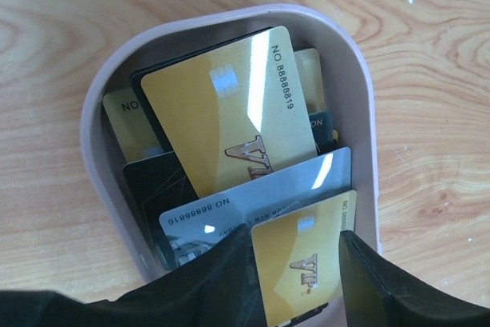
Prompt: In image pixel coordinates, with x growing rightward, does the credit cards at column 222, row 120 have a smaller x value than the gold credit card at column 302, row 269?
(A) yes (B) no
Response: (A) yes

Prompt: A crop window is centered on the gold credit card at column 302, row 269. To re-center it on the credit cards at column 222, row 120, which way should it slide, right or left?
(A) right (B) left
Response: (B) left

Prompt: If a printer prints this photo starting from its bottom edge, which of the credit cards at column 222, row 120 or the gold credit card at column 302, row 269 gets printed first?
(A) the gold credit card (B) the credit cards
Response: (A) the gold credit card

